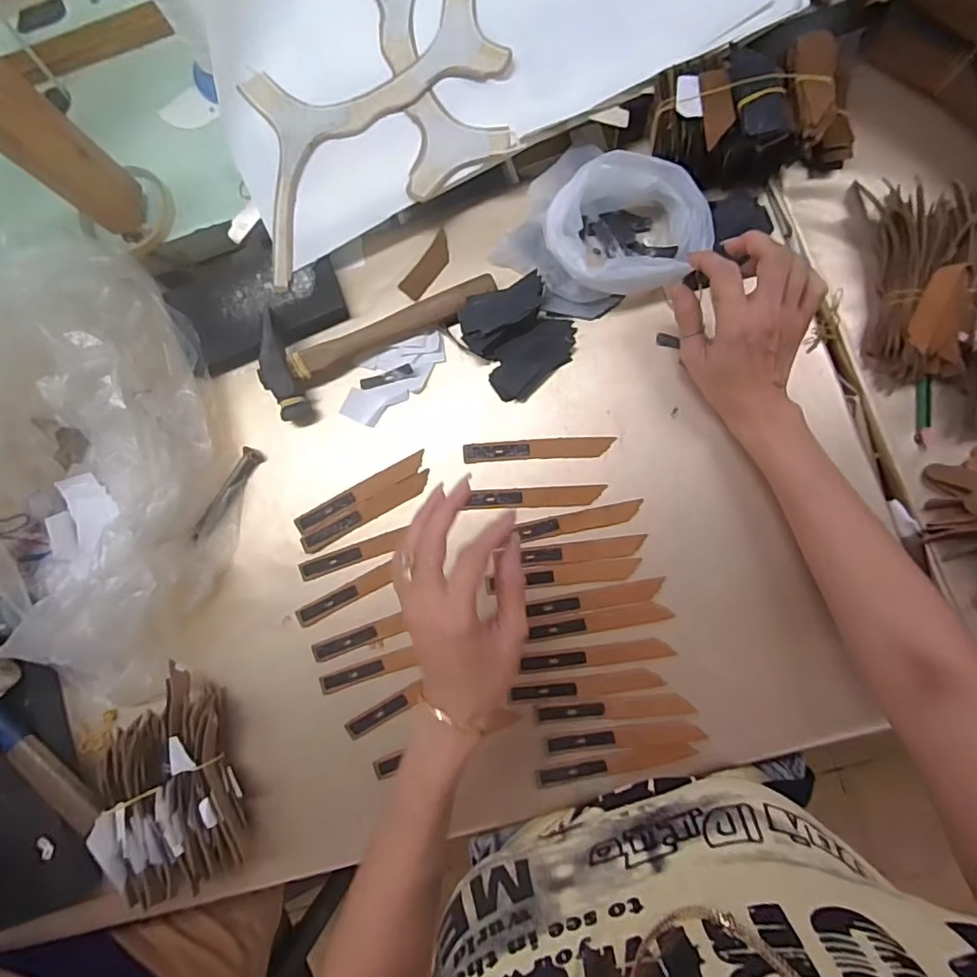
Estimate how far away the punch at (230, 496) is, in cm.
49.9
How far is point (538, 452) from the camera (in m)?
0.478
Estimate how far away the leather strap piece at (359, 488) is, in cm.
48.9
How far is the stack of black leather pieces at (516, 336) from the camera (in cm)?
47.3
